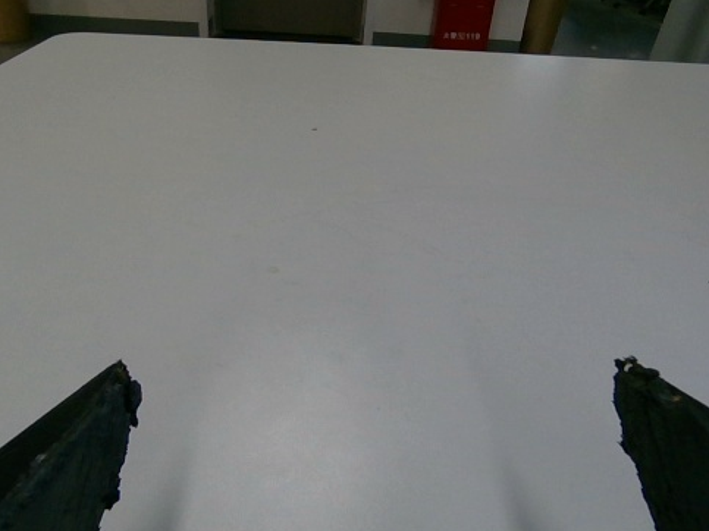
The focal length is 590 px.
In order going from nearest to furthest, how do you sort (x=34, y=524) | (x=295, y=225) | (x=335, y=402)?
(x=34, y=524), (x=335, y=402), (x=295, y=225)

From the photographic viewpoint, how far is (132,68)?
534 millimetres

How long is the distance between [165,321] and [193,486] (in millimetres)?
80

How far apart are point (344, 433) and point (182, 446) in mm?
50

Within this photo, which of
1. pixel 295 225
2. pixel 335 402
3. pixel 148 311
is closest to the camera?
pixel 335 402

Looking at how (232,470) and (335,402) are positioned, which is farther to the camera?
(335,402)

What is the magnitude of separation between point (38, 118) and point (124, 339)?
27.8 cm

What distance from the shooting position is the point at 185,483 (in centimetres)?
16.4

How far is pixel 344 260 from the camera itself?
0.904ft

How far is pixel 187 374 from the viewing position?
0.664 feet

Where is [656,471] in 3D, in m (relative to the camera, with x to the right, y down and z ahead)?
(0.046, 0.032, 0.092)

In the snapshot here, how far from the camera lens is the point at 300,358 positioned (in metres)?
0.214

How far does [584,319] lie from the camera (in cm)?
25.0

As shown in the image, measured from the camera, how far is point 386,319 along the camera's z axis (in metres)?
0.238

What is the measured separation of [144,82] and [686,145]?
43.8cm

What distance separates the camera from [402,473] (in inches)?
6.86

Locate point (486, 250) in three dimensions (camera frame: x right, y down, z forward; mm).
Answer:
(65, -8, 294)

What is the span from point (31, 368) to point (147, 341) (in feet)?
0.133

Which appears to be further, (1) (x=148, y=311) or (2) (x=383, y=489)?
(1) (x=148, y=311)

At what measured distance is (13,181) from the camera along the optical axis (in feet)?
1.070

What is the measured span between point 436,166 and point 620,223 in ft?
0.373

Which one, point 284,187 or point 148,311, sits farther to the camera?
point 284,187

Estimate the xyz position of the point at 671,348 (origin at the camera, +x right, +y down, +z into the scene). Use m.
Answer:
(0.125, 0.033, 0.238)
